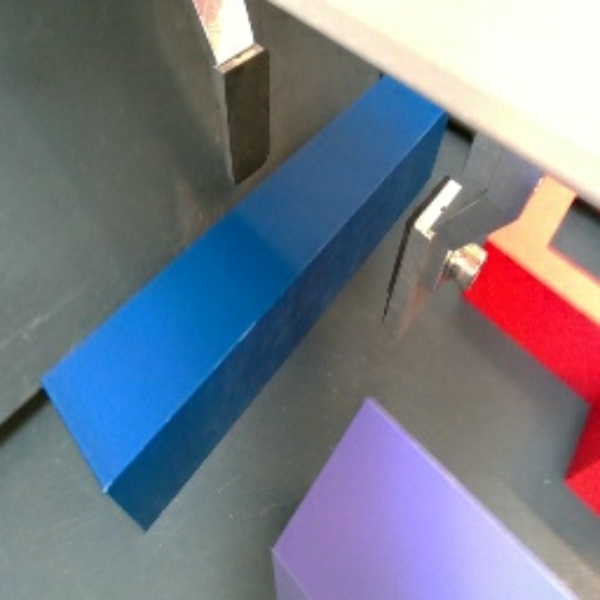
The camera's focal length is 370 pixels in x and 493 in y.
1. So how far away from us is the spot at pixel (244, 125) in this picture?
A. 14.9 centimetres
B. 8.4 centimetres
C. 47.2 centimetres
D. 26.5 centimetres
A.
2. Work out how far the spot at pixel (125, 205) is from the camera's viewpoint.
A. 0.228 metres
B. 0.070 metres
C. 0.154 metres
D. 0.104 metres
C.
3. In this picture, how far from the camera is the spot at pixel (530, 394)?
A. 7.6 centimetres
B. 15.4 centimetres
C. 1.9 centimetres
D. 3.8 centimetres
B.
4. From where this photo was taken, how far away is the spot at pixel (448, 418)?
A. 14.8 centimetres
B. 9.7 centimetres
A.
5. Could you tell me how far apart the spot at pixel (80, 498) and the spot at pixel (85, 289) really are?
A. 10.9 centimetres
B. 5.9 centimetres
B.
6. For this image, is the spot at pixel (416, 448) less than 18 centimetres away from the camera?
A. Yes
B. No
A.
